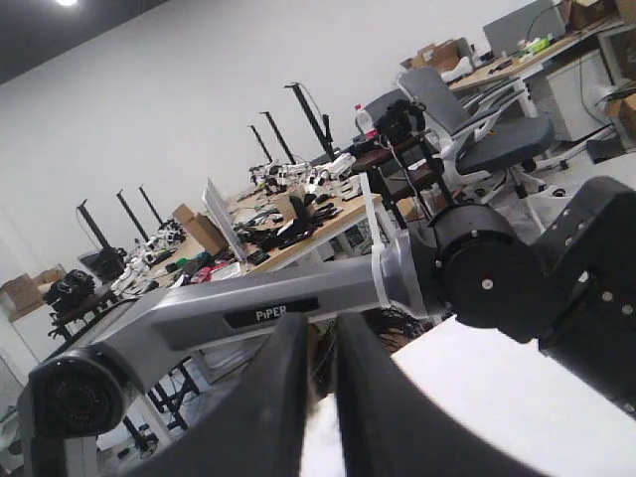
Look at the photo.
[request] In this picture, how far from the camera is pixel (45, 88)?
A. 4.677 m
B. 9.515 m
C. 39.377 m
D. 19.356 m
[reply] A
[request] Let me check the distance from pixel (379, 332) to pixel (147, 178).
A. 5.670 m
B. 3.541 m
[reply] B
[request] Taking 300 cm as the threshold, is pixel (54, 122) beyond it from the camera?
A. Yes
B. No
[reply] A
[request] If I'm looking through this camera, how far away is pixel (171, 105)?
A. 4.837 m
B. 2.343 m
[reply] A
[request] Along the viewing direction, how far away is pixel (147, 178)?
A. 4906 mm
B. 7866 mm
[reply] A
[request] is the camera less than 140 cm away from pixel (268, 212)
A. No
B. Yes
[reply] A
